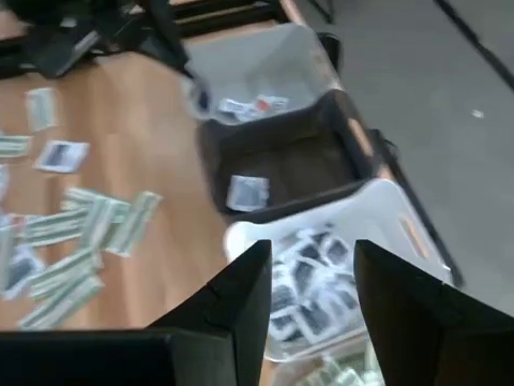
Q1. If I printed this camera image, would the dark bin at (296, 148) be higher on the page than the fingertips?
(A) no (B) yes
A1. B

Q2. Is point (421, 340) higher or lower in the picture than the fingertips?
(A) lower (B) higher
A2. A

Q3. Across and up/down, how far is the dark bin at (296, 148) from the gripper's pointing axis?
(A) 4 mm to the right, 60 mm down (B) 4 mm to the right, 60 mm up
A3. A

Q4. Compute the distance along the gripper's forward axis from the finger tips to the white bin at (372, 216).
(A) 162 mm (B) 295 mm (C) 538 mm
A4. B

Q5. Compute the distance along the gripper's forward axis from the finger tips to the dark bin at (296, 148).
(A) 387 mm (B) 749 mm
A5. A

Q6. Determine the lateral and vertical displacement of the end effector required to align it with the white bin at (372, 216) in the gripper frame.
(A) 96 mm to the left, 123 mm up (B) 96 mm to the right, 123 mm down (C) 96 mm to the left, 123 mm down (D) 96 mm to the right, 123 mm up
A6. B

